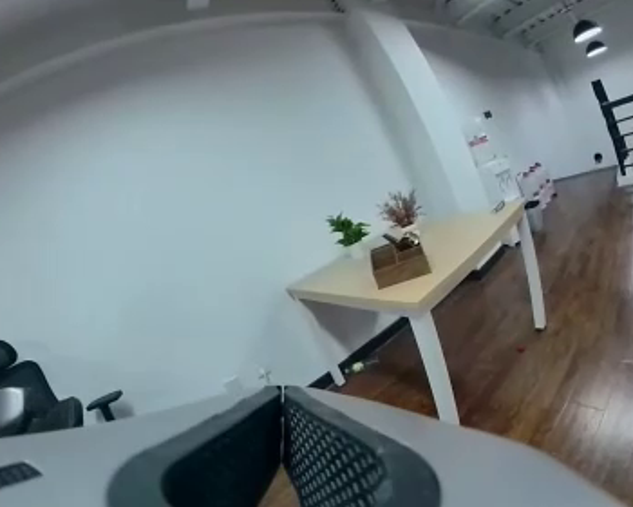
### Which is the closer of the two, the table at (436, 263) or the surface at (190, 352)?
table at (436, 263)

### Report the depth difference of the surface at (425, 223) with respect to the surface at (160, 200). In metres, please. Number only.
0.29

### Find the depth of the surface at (154, 26). In metres, please. Number only.
1.22

